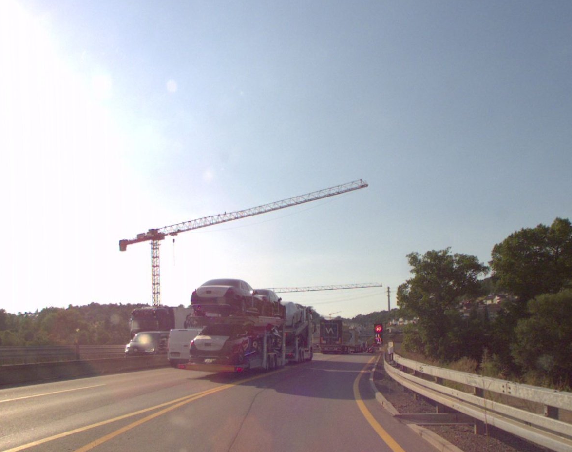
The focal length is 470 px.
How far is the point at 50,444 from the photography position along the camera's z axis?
5688mm

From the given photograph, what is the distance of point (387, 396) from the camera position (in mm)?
11248

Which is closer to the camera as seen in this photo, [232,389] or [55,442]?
[55,442]

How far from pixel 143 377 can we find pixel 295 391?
6.99m

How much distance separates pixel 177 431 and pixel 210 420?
1.17 metres

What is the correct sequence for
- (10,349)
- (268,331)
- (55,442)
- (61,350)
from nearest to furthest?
(55,442), (268,331), (10,349), (61,350)

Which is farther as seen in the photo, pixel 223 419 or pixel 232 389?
pixel 232 389

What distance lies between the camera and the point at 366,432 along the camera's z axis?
7.12 m

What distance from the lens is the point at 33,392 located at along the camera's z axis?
37.5 feet

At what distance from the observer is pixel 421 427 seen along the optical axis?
7.15 metres

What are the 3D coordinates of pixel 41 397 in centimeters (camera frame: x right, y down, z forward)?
(-612, 408, 1051)

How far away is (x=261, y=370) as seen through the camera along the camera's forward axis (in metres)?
20.1

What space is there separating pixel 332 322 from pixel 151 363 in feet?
117

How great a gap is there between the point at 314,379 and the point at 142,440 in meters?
11.5

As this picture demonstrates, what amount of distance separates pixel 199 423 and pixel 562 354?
90134 mm

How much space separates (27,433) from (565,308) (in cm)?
9192

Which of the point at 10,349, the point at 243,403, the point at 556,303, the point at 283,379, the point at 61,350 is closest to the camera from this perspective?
the point at 243,403

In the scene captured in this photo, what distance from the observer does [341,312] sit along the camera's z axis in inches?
2195

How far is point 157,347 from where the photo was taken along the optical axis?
25.4m

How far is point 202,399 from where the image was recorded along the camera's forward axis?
10.7 metres

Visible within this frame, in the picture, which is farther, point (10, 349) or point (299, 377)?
point (10, 349)

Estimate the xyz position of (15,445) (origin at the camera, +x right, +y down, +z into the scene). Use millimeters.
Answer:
(-3724, 2899, 5620)

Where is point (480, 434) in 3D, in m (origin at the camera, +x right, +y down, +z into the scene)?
(2.79, 2.98, 6.86)
